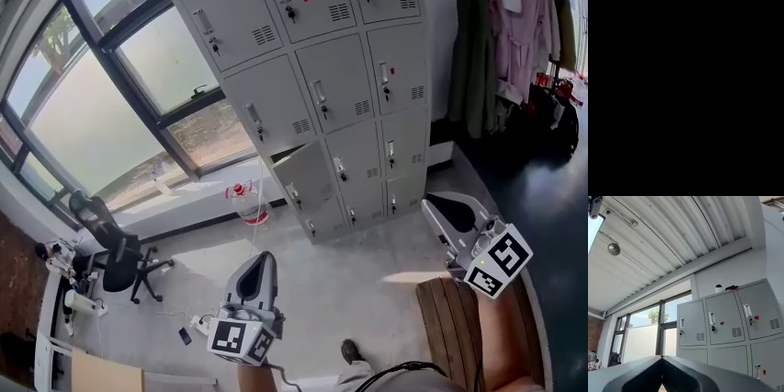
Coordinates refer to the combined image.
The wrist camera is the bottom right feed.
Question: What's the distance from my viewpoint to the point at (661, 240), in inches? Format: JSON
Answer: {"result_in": 57.3}

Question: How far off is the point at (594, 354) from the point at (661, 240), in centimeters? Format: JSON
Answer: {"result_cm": 167.9}

